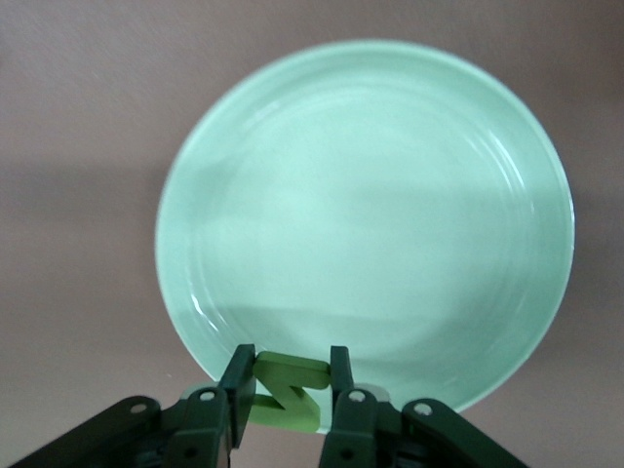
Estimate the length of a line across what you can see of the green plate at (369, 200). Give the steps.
True size ≈ 18.9 cm
Edges: (165, 187), (573, 252)
Apparent size = sqrt((573 - 165)^2 + (252 - 187)^2) = 413 px
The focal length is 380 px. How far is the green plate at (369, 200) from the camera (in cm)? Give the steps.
Depth = focal length * true size / apparent size = 380 * 18.9 / 413 = 17.4 cm
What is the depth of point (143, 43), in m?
0.177
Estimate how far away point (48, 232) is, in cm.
20.4
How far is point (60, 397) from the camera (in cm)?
23.5
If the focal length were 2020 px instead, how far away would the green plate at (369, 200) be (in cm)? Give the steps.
Depth = focal length * true size / apparent size = 2020 * 18.9 / 413 = 92.4 cm
